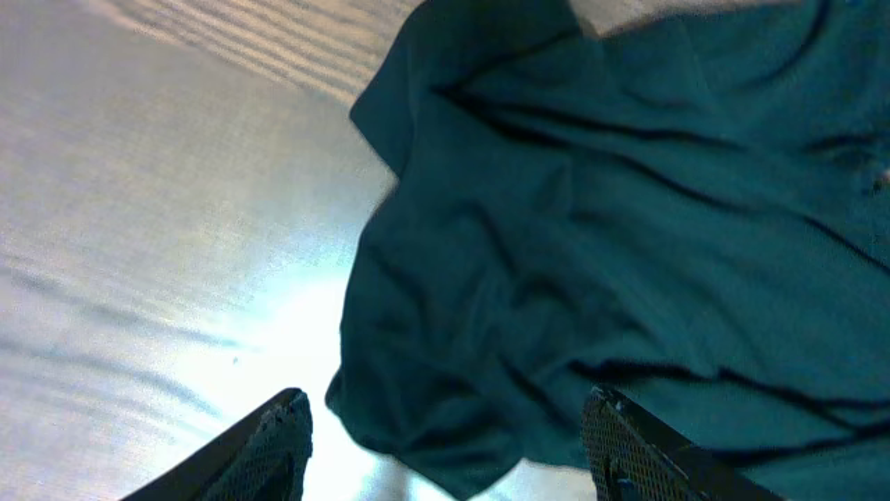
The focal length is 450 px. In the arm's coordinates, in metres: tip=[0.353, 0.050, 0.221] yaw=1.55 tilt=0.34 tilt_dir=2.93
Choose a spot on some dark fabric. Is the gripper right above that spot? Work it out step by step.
Dark fabric: pixel (626, 235)
Spot straight below the gripper: (424, 257)
Error right in the image ≈ 0.149 m
Error up in the image ≈ 0.017 m
Image right, in the arm's axes = (cos(yaw), sin(yaw)) = (cos(1.55), sin(1.55)) = (0.021, 1.000)
Image up, in the arm's axes = (-sin(yaw), cos(yaw)) = (-1.000, 0.021)
Move = error right × image right + error up × image up = 0.149 × (0.021, 1.000) + 0.017 × (-1.000, 0.021) = (-0.014, 0.149) m
Goal = tip + move = (0.353, 0.050) + (-0.014, 0.149) = (0.339, 0.199) m
Length of the move = √((-0.014)² + 0.149²) = 0.150 m
Lined up (within 0.02 m)? 0.150 ≥ 0.02, so no
